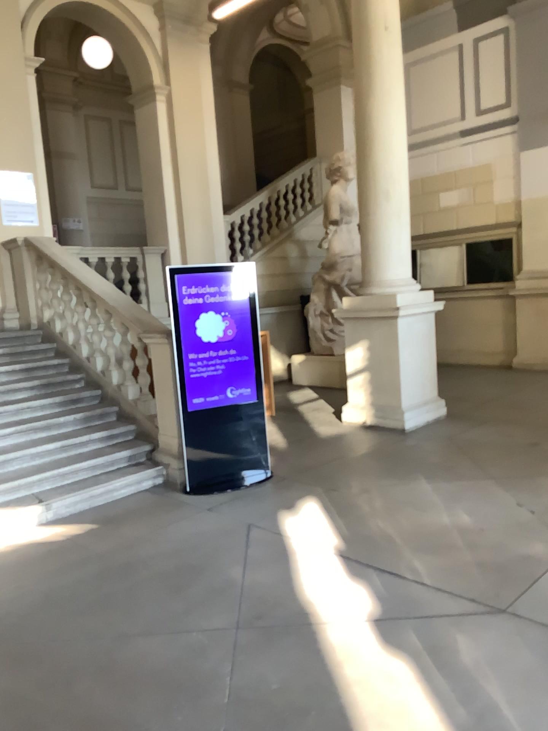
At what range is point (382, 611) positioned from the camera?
9.28ft

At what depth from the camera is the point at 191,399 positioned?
4.84 metres

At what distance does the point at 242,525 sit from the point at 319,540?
58cm

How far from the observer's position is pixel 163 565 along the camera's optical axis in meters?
3.48

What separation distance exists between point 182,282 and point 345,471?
6.73 feet

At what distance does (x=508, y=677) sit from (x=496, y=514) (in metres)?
1.68

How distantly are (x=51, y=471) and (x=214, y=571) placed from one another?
2100 mm

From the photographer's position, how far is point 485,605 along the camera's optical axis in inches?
111

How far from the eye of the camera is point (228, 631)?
2756 millimetres

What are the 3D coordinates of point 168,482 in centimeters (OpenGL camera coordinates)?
(-86, -104, -494)

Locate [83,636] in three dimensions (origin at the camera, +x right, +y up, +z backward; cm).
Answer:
(-89, -131, -280)

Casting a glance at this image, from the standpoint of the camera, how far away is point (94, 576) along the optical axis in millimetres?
3398

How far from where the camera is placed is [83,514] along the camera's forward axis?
4.39 metres

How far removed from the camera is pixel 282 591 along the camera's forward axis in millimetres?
3084

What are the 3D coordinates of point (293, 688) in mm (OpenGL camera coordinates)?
(83, -1290, -2328)

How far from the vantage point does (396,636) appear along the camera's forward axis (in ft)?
8.59

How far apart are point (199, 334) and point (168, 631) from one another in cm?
254

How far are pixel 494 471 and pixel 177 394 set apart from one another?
260cm
